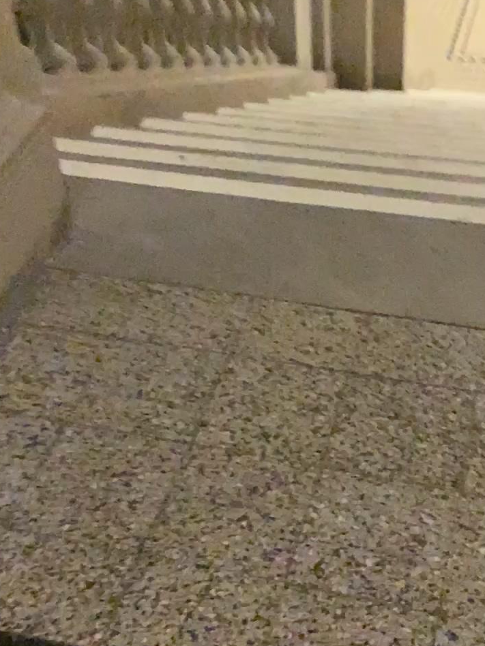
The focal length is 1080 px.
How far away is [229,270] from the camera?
1.93 metres

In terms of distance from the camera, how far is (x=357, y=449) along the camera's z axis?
1606 mm

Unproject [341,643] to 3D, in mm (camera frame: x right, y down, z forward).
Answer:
(123, 397, 1362)

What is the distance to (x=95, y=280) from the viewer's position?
196cm

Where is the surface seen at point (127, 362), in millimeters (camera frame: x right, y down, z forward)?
(-189, 64, 1787)

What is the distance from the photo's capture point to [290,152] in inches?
102

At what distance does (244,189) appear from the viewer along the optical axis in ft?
7.18

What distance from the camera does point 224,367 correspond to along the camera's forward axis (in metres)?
1.77

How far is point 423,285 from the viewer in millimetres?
1876

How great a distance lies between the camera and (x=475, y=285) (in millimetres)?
1863

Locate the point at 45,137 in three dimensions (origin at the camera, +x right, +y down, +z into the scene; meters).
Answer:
(-0.37, -0.34, 2.01)

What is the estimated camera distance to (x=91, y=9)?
3209mm

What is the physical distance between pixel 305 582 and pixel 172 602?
0.17 m
